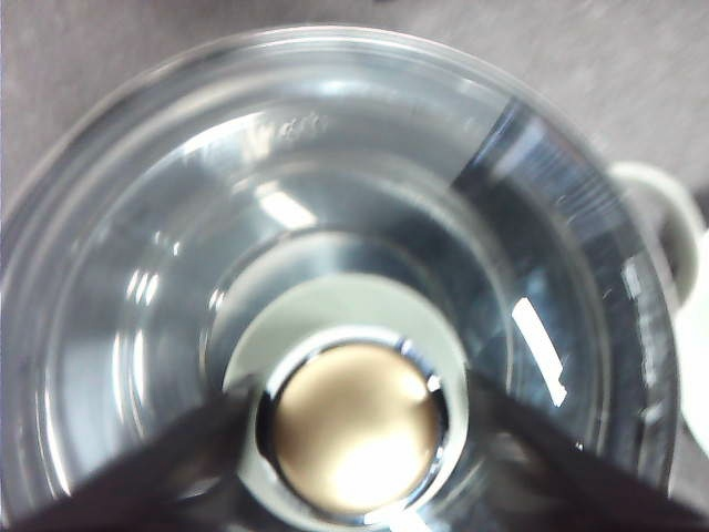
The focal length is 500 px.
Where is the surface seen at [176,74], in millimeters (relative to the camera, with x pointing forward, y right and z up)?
(166, -63, 62)

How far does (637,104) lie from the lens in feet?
1.09

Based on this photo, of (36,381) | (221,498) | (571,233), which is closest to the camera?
(221,498)

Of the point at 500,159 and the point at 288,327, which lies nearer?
the point at 288,327

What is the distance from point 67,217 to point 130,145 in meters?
0.03

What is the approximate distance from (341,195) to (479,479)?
155mm

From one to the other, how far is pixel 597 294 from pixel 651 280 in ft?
0.06

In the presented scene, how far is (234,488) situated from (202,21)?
29.0cm

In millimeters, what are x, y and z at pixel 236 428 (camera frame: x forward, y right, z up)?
(110, -29, -36)

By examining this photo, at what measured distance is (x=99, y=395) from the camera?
0.20 metres

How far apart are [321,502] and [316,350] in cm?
3.4

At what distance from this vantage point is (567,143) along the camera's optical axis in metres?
0.18

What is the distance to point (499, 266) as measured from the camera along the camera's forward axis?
25.4 centimetres

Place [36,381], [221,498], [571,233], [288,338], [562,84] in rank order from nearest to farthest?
[221,498]
[288,338]
[36,381]
[571,233]
[562,84]

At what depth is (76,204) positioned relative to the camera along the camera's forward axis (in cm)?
16.9

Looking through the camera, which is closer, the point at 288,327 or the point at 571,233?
the point at 288,327

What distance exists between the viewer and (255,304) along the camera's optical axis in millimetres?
264

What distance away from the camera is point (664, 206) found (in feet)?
0.69

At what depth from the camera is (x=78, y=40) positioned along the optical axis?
30.4cm

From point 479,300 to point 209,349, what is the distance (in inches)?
5.61

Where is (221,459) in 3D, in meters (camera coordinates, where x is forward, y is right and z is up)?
(0.102, -0.030, -0.039)

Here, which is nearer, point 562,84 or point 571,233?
point 571,233

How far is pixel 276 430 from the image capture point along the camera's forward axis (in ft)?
0.37
